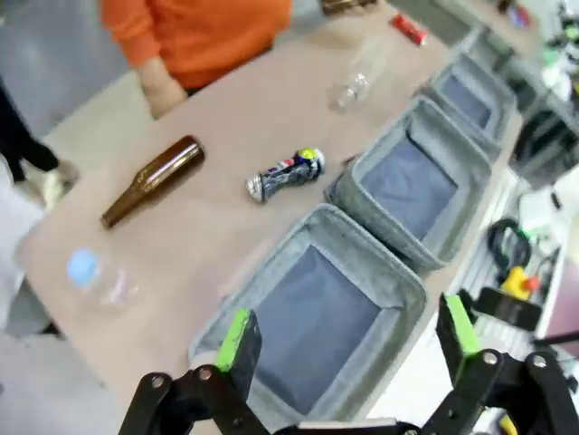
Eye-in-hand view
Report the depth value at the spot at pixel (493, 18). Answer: 52.2 in
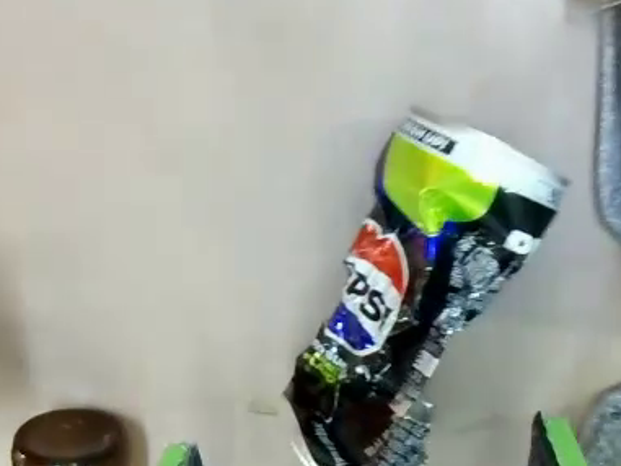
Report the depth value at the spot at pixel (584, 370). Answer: 8.1 in
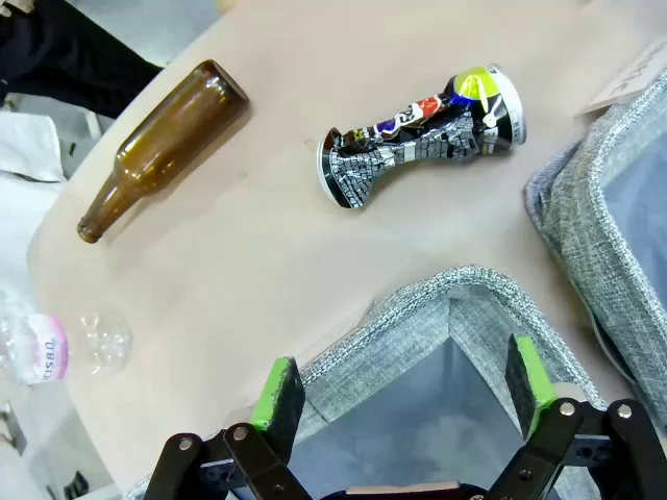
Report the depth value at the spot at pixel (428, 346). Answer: 8.8 in
